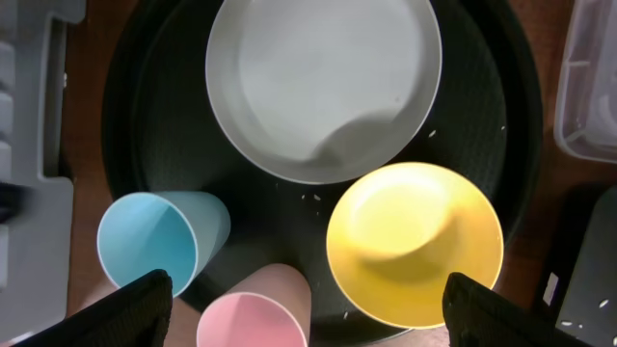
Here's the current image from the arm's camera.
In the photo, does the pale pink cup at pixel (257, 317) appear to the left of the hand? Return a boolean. true
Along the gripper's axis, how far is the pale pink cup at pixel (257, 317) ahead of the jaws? around 12.4 cm
